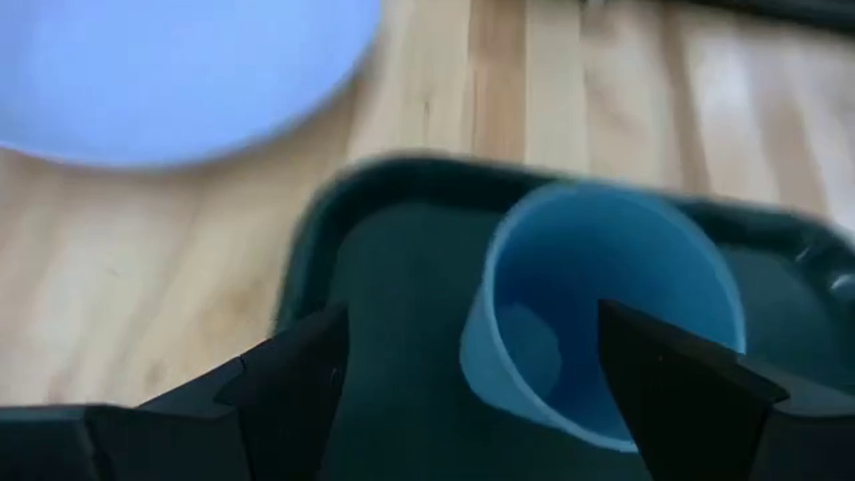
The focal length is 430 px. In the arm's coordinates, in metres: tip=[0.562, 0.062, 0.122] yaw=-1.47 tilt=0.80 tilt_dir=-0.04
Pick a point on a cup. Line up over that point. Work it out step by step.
Cup: pixel (575, 267)
Spot straight below the gripper: (421, 383)
Offset right in the picture ≈ 0.063 m
Offset up in the picture ≈ 0.043 m
Picture right, in the arm's axes = (cos(yaw), sin(yaw)) = (cos(-1.47), sin(-1.47)) = (0.101, -0.995)
Picture up, in the arm's axes = (-sin(yaw), cos(yaw)) = (0.995, 0.101)
Move = offset right × picture right + offset up × picture up = 0.063 × (0.101, -0.995) + 0.043 × (0.995, 0.101) = (0.049, -0.058) m
New position = tip + move = (0.562, 0.062) + (0.049, -0.058) = (0.611, 0.004) m
Distance to move = √(0.049² + (-0.058)²) = 0.076 m
Lined up before moving (within 0.02 m)? 0.076 ≥ 0.02, so no
